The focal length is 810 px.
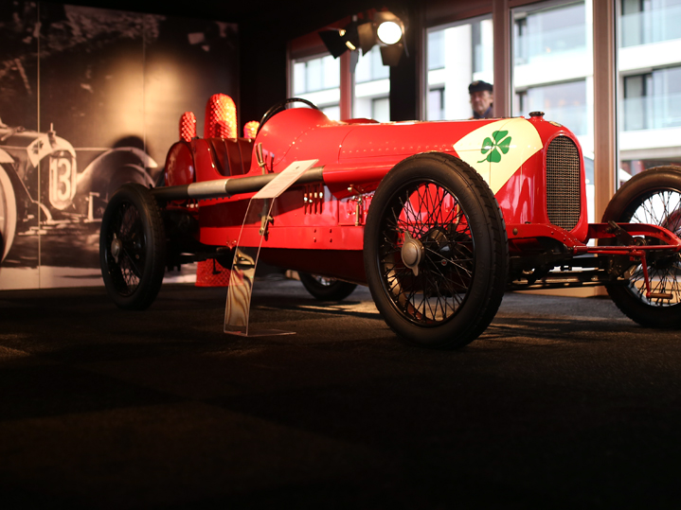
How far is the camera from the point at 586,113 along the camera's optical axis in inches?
249

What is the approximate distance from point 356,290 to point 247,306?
3.02m

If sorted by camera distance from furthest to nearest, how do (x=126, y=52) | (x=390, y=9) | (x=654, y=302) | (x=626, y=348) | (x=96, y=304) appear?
1. (x=126, y=52)
2. (x=390, y=9)
3. (x=96, y=304)
4. (x=654, y=302)
5. (x=626, y=348)

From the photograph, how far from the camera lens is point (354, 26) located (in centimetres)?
666

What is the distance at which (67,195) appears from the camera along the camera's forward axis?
7.82 m

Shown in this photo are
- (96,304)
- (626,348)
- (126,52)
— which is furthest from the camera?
(126,52)

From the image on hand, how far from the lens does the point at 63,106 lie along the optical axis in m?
7.83

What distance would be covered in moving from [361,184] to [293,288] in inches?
120

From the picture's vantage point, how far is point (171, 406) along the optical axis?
221cm

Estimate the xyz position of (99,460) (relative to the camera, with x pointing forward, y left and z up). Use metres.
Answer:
(1.69, 0.49, -0.42)

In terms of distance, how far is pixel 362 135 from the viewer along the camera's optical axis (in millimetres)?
3972

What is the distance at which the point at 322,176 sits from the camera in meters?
3.89

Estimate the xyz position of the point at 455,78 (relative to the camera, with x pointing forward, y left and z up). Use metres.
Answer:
(7.05, -1.01, 1.56)

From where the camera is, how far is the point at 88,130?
7.93 meters

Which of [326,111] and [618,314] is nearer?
[618,314]

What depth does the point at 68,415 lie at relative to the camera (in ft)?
6.96

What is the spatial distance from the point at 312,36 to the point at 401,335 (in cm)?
565

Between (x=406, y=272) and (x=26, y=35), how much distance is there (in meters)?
5.76

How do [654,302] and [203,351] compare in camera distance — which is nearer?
[203,351]

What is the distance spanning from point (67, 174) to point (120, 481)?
676cm

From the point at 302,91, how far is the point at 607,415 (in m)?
7.04

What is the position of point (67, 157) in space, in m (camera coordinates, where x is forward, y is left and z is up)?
(7.83, 2.61, 0.94)

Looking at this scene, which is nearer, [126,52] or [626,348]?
[626,348]
